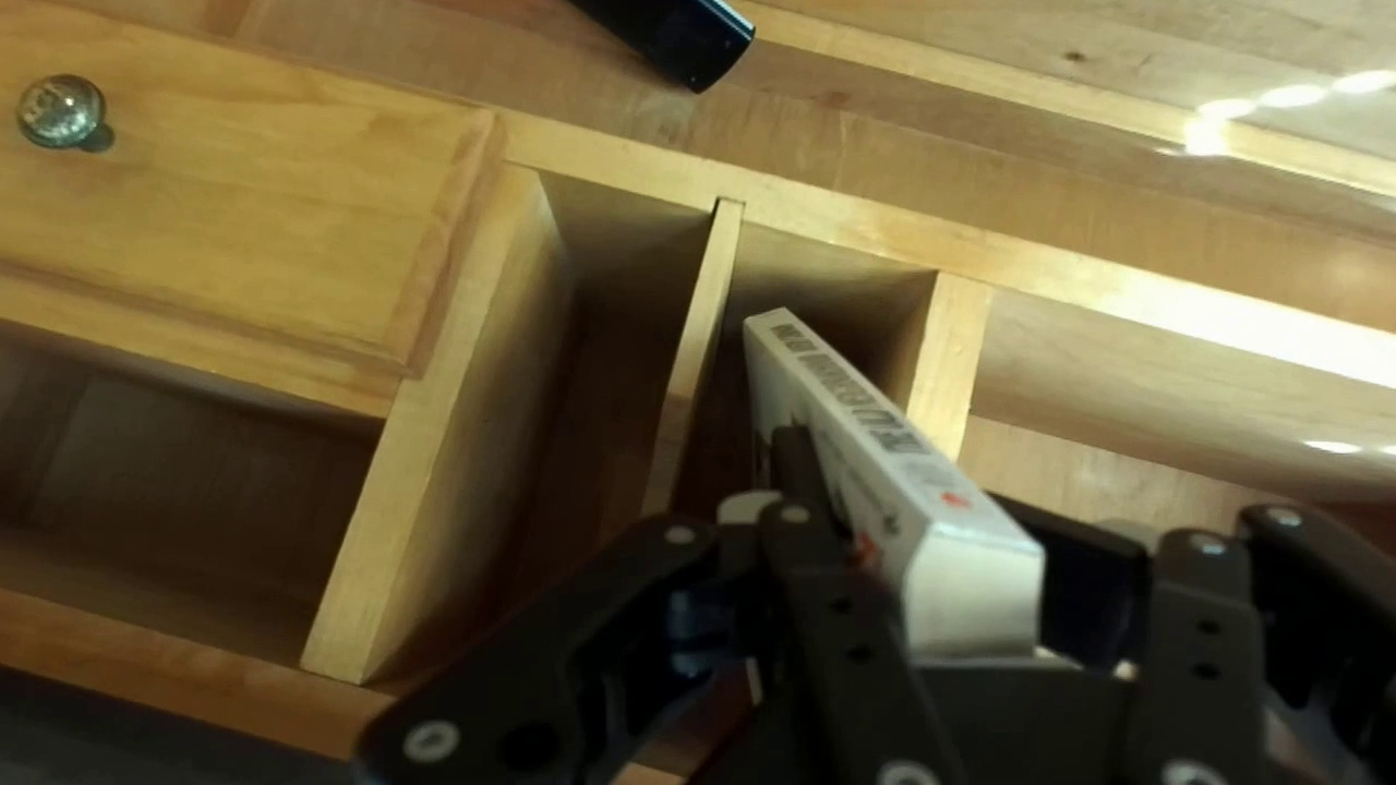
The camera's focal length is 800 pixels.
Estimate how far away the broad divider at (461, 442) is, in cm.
24.9
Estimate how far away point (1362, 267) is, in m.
0.414
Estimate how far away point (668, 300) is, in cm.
33.1
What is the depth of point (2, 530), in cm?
32.8
